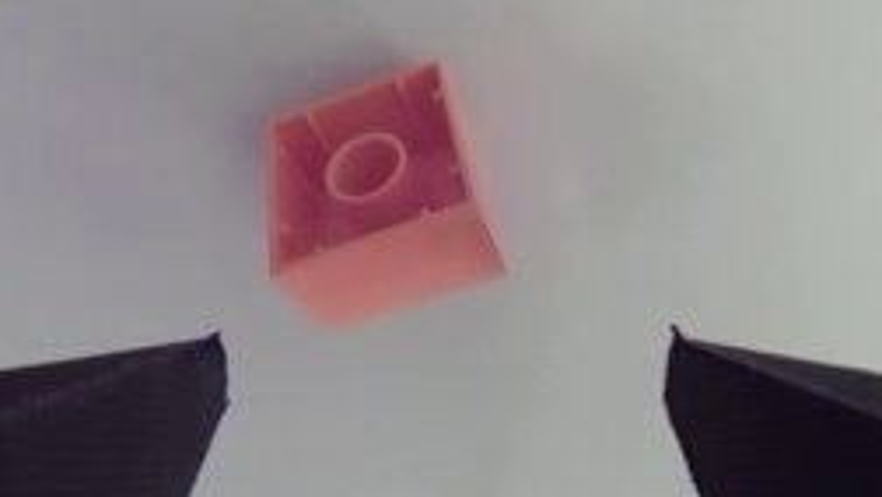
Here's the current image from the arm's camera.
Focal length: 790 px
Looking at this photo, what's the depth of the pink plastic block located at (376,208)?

11.8 centimetres

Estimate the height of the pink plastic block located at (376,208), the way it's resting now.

3.5 centimetres

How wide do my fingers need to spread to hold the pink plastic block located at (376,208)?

3.2 centimetres

